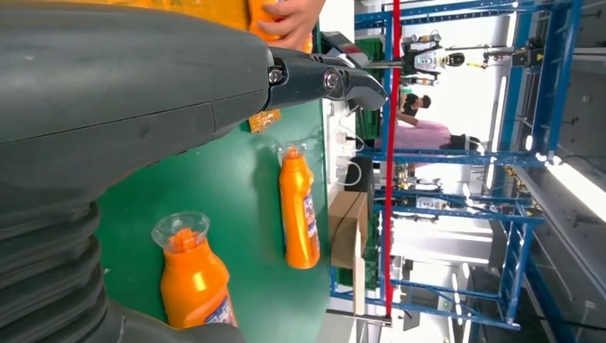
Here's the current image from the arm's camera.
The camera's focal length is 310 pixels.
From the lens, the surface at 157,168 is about 0.350 metres away.
